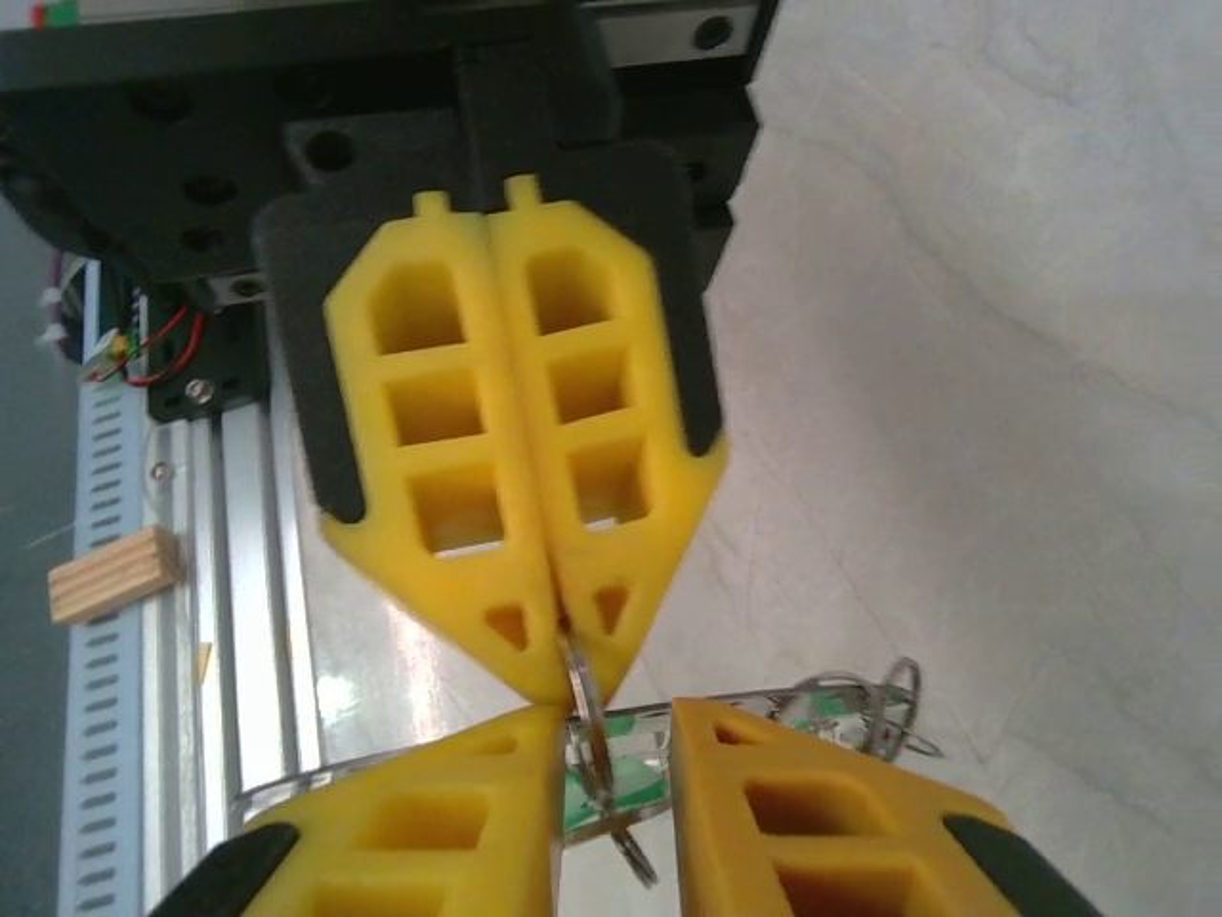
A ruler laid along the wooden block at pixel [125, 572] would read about 2.6 in.
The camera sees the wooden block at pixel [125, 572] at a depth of 14.7 in.
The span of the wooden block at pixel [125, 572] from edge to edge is 1.2 in.
